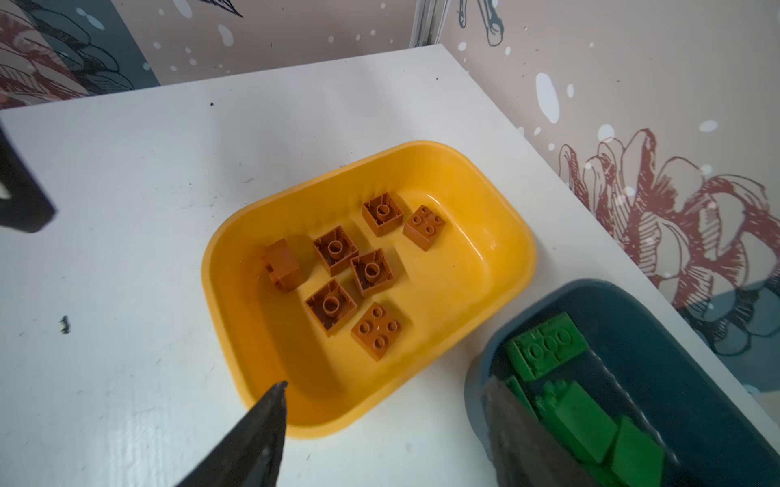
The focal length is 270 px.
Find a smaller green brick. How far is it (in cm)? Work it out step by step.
Location: (635, 462)
Endpoints: (613, 447), (663, 462)
Size in pixels = √((663 - 613)² + (462 - 447)²) = 52 px
Real size ≈ 3.6 cm
Distance from the camera = focal length · real size / size in pixels = 270 · 3.6 / 52 = 18.7 cm
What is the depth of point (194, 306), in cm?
23.8
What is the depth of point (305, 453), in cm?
20.0
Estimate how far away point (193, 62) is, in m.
0.413
